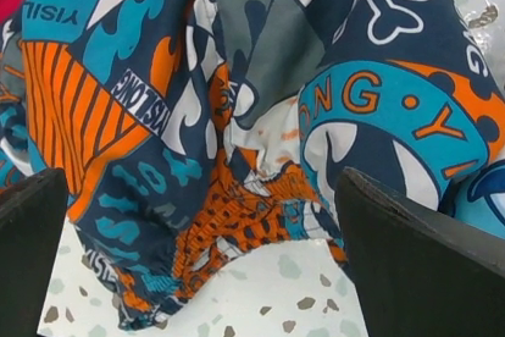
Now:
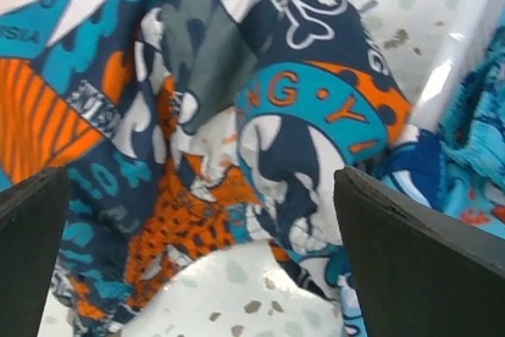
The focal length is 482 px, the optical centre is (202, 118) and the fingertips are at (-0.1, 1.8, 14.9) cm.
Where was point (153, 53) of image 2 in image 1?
[205, 37]
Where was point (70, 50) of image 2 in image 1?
[112, 33]
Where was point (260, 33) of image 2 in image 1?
[330, 17]
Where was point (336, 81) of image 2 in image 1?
[427, 86]
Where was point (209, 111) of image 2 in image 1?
[267, 103]
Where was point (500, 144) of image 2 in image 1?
out of view
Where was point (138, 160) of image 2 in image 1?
[188, 157]
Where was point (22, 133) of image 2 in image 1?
[63, 125]
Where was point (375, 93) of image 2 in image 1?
[473, 101]
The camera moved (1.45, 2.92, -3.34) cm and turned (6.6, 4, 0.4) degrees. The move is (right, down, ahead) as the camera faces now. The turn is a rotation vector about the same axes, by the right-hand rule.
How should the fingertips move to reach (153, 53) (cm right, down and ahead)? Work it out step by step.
Same point in image 1: (205, 37)
Lens distortion: small
Corrected for the turn = (205, 37) rotated by (-6.6, -4, -0.4) degrees = (171, 93)
Disparity in y = 93 - 53 = 40 px
Pixels from centre = 93 - 118 = -25 px
Depth = (focal length * move down - pixels from centre * move ahead) / disparity = (482 * 2.92 - (-25) * (-3.34)) / 40 = (1407.44 - 83.5) / 40 = 1323.94 / 40 = 33.1 cm
Right of the camera = (x - centre x) * depth / focal length = (153 - 202) * 33.1 / 482 = -3.4 cm
Down from the camera = (y - centre y) * depth / focal length = (53 - 118) * 33.1 / 482 = -4.5 cm
From the fingertips = (right, down, depth) - fingertips = (-3.4, -4.5, 33.1) - (-0.1, 1.8, 14.9) = (-3.3, -6.3, 18.2) cm
If I closed now, would that point be between the fingertips? no
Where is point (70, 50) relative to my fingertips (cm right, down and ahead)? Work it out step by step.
Same point in image 1: (112, 33)
Lens distortion: small
Corrected for the turn = (112, 33) rotated by (-6.6, -4, -0.4) degrees = (78, 89)
Disparity in y = 89 - 50 = 39 px
Pixels from centre = 89 - 118 = -29 px
Depth = (focal length * move down - pixels from centre * move ahead) / disparity = (482 * 2.92 - (-29) * (-3.34)) / 39 = (1407.44 - 96.86) / 39 = 1310.58 / 39 = 33.6 cm
Right of the camera = (x - centre x) * depth / focal length = (70 - 202) * 33.6 / 482 = -9.2 cm
Down from the camera = (y - centre y) * depth / focal length = (50 - 118) * 33.6 / 482 = -4.7 cm
From the fingertips = (right, down, depth) - fingertips = (-9.2, -4.7, 33.6) - (-0.1, 1.8, 14.9) = (-9.1, -6.5, 18.7) cm
If I closed now, would that point be between the fingertips? no
